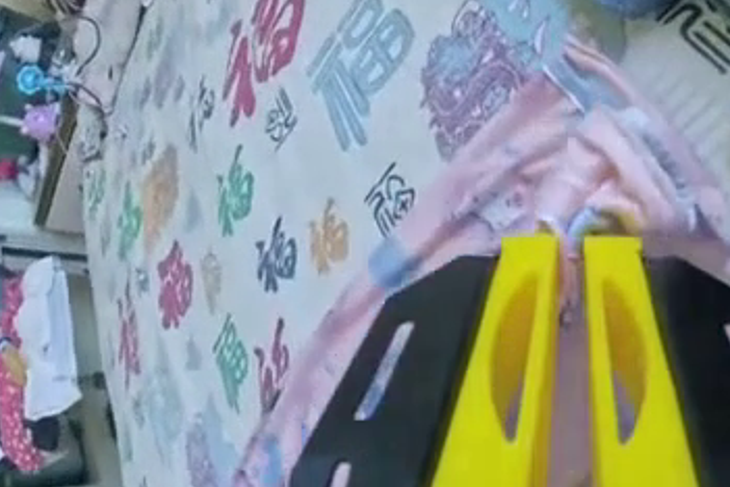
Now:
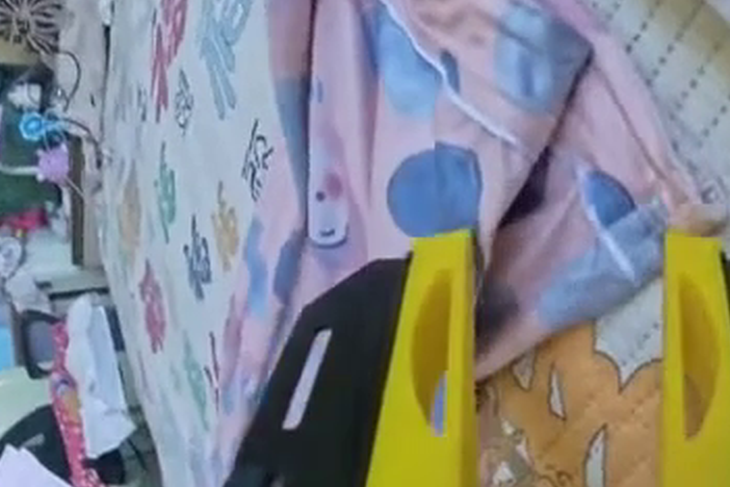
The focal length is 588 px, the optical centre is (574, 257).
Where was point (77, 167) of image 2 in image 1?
[67, 130]
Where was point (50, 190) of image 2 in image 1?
[27, 145]
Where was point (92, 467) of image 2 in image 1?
[28, 429]
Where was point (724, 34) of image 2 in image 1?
out of view
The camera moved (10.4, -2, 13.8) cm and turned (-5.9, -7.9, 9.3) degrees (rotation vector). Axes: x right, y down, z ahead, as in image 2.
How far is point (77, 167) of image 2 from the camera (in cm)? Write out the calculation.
Match in image 1: (67, 130)
Lens distortion: too large to triangulate
Depth ≈ 136.7 cm
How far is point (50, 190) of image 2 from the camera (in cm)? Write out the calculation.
Match in image 1: (27, 145)
Lens distortion: too large to triangulate
Depth ≈ 151.5 cm
